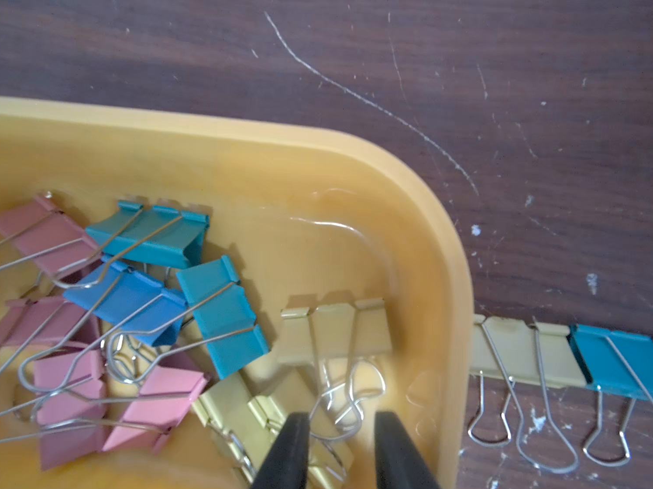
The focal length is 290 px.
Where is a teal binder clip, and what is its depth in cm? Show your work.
Location: (168, 229)
Edge pixels: (98, 222), (202, 245)
Size in the image = √((202 − 98)² + (245 − 222)²) = 107 px
True size ≈ 5.8 cm
Depth = focal length × true size ÷ size in the image = 290 × 5.8 ÷ 107 = 15.7 cm
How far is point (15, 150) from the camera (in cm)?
13.5
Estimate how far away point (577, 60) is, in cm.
14.5
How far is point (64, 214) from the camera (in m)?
0.165
